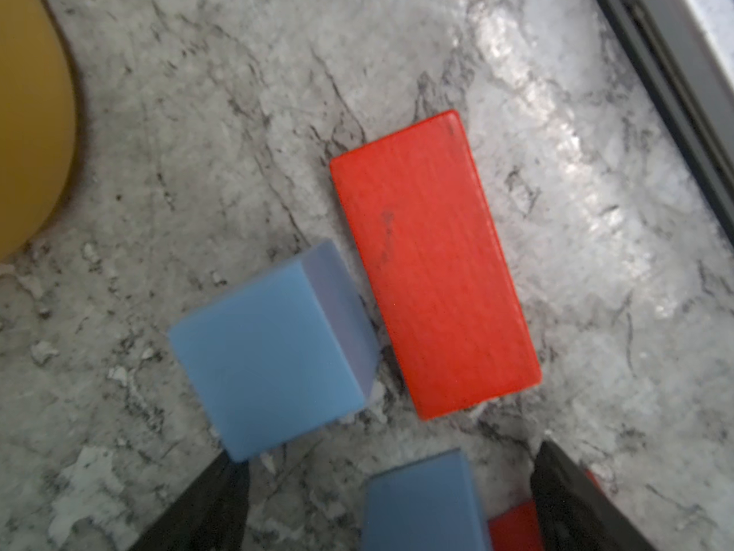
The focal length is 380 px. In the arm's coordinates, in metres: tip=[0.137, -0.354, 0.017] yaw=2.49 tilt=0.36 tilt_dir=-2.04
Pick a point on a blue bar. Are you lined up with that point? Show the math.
Blue bar: pixel (422, 518)
Where the gripper would land: (385, 445)
Offset right in the image ≈ 0.010 m
Offset up in the image ≈ -0.008 m
Image right, in the arm's axes = (cos(yaw), sin(yaw)) = (cos(2.49), sin(2.49)) = (-0.795, 0.606)
Image up, in the arm's axes = (-sin(yaw), cos(yaw)) = (-0.606, -0.795)
Move = offset right · image right + offset up · image up = 0.010 · (-0.795, 0.606) + (-0.008) · (-0.606, -0.795) = (-0.003, 0.012) m
Goal = tip + move = (0.137, -0.354) + (-0.003, 0.012) = (0.134, -0.342) m
Distance to move = √((-0.003)² + 0.012²) = 0.012 m
Lined up (within 0.02 m)? 0.012 < 0.02, so yes
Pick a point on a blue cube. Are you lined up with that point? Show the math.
Blue cube: pixel (276, 357)
Where the gripper would land: (385, 445)
Offset right in the image ≈ -0.018 m
Offset up in the image ≈ 0.033 m
Image right, in the arm's axes = (cos(yaw), sin(yaw)) = (cos(2.49), sin(2.49)) = (-0.795, 0.606)
Image up, in the arm's axes = (-sin(yaw), cos(yaw)) = (-0.606, -0.795)
Move = offset right · image right + offset up · image up = -0.018 · (-0.795, 0.606) + 0.033 · (-0.606, -0.795) = (-0.006, -0.037) m
Goal = tip + move = (0.137, -0.354) + (-0.006, -0.037) = (0.131, -0.391) m
Distance to move = √((-0.006)² + (-0.037)²) = 0.037 m
Lined up (within 0.02 m)? 0.037 ≥ 0.02, so no
